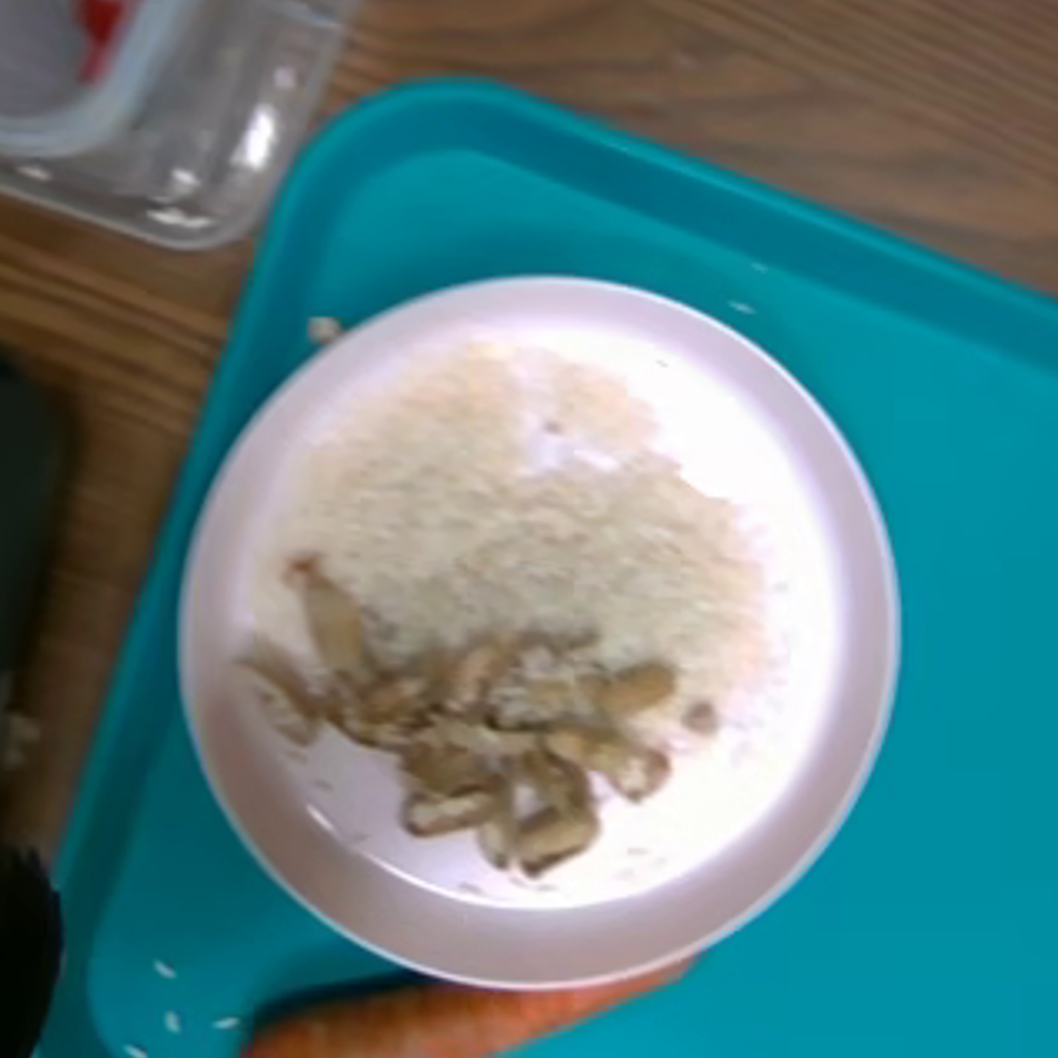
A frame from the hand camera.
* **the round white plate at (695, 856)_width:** 7.4 inches
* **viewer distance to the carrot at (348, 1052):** 11.2 inches
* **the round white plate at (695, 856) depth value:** 12.0 inches
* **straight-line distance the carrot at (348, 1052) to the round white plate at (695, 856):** 4.2 inches
